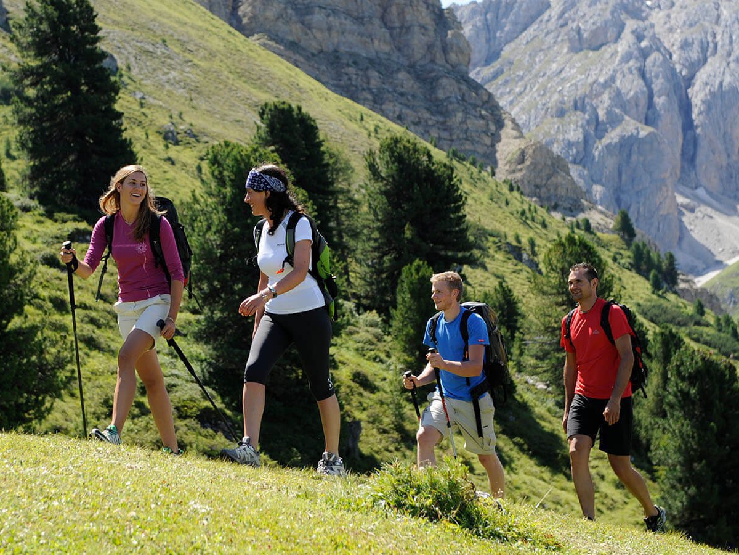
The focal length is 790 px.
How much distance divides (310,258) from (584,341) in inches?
135

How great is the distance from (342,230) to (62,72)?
18347 mm

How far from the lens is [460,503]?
20.4 ft

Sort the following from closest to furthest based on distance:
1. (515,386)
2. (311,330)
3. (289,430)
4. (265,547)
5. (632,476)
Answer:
1. (265,547)
2. (311,330)
3. (632,476)
4. (289,430)
5. (515,386)

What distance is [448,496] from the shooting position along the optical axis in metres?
6.23

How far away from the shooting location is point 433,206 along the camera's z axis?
44116 mm

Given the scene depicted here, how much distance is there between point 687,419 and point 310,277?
1231 inches

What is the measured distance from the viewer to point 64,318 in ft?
89.6

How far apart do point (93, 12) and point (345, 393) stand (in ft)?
92.3

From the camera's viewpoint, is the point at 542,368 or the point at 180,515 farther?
the point at 542,368

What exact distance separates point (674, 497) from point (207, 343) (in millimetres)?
20307

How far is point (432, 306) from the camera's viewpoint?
35.9 m

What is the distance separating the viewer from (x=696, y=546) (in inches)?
357

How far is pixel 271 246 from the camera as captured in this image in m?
7.79

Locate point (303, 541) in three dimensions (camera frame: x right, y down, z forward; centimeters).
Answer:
(-43, 171, 511)

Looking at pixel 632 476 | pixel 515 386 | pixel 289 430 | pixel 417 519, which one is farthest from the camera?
pixel 515 386

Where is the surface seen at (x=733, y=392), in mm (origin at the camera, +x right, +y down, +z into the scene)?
(15639, 4959, 35532)

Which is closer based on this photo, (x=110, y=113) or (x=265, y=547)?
(x=265, y=547)

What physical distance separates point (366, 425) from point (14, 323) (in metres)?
13.1

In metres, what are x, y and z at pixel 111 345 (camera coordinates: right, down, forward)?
(-9.14, 2.41, 27.27)

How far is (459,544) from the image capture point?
5661mm

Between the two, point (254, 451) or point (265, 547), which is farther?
point (254, 451)

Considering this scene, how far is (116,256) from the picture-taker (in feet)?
25.8
